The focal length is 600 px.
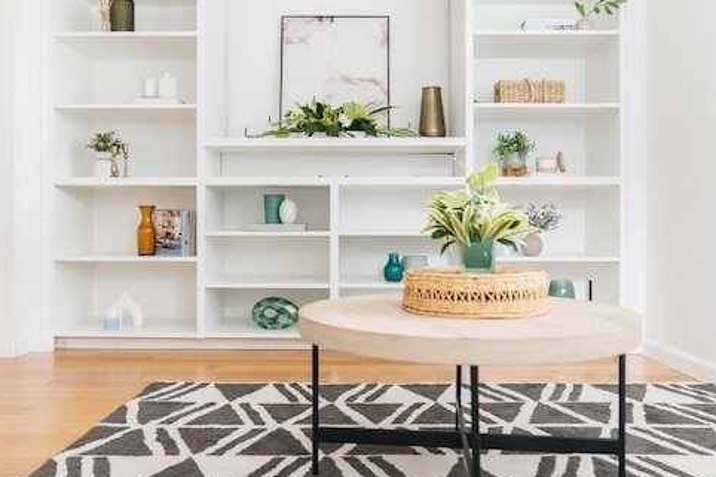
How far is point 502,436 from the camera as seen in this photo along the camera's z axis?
1545 mm

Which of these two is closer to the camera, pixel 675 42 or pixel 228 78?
pixel 675 42

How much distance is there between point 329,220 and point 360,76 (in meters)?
0.87

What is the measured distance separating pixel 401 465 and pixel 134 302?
218 cm

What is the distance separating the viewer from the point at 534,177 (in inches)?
125

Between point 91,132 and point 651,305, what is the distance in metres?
3.29

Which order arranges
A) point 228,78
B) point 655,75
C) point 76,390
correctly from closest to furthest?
point 76,390
point 655,75
point 228,78

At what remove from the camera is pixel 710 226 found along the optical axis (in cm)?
254

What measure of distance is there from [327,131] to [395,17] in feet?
3.05

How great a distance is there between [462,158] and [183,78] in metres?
1.74

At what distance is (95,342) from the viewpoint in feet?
10.7

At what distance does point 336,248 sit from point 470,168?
0.82 meters

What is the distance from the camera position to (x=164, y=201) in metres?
3.57

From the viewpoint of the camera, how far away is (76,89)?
339 cm

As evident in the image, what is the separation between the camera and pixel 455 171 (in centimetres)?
341

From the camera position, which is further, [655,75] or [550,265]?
[550,265]

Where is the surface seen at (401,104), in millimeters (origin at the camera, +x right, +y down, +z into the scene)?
(259, -797, 3547)

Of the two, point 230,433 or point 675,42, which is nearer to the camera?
point 230,433

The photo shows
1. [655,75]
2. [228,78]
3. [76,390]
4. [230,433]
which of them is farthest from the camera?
[228,78]

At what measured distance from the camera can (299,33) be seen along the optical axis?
3.52 m

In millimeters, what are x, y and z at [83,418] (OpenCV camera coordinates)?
(-954, 624, 2091)

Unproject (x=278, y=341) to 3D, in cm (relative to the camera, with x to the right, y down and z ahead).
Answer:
(-43, 55, 324)

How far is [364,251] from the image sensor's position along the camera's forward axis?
11.8 ft
